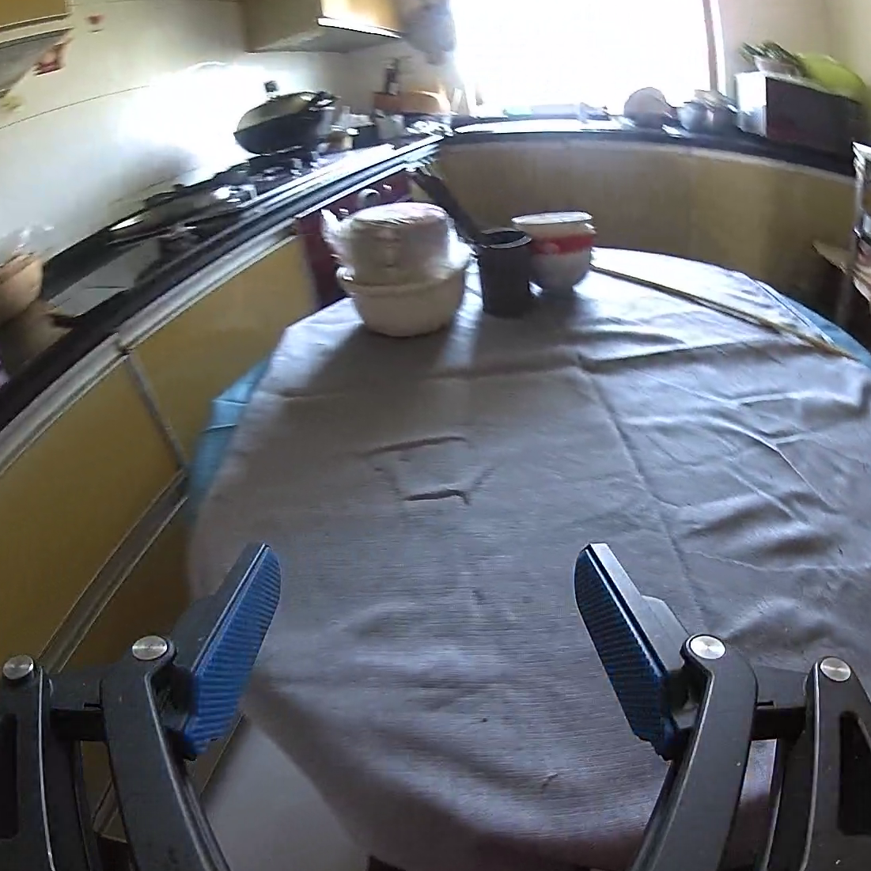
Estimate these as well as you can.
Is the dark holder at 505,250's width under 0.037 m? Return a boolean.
False
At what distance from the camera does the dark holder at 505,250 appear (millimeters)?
Approximately 603 mm.
